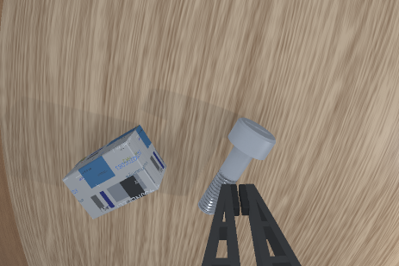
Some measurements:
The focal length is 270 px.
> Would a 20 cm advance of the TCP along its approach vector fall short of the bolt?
No.
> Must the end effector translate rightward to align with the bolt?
Yes.
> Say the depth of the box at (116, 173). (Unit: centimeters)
22.0 cm.
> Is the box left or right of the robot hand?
Left.
